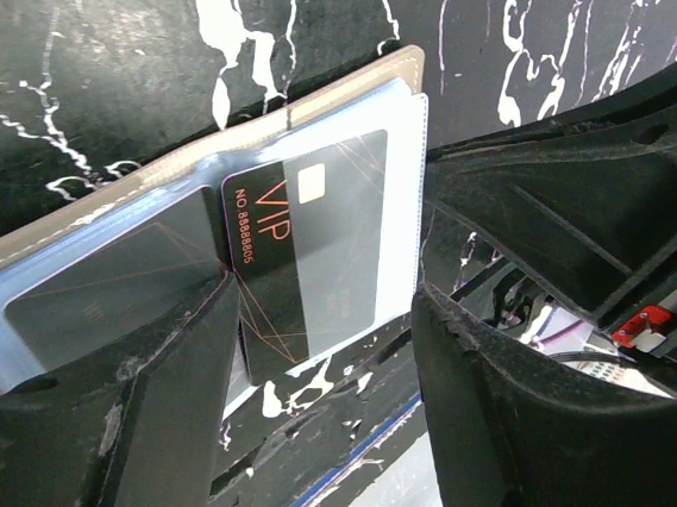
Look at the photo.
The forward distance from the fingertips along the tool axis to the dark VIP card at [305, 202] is 2.1 centimetres.
